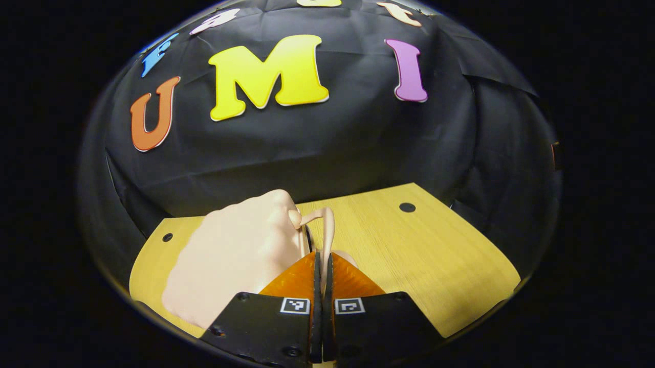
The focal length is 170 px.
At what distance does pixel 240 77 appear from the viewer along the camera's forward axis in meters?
0.303

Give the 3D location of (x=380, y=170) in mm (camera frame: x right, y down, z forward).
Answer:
(179, -59, 519)

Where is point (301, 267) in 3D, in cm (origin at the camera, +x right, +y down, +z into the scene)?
(-2.0, 7.1, 11.0)

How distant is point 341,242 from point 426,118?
0.527m

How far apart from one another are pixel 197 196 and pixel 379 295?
23.78 inches

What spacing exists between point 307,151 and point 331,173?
108 mm

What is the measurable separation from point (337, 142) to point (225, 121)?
33.2cm

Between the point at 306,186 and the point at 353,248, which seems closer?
the point at 353,248

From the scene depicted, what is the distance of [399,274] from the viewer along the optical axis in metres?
0.256

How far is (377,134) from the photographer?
457 millimetres

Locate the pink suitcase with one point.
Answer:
(236, 261)

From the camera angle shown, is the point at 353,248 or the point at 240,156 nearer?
the point at 353,248

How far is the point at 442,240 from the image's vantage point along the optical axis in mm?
317

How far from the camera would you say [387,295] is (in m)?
0.063

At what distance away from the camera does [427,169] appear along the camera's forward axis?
21.12 inches

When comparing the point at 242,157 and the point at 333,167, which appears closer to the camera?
the point at 242,157

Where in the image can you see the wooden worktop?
(434, 265)

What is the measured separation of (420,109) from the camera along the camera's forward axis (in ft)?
1.401

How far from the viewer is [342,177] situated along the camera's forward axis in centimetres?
50.7
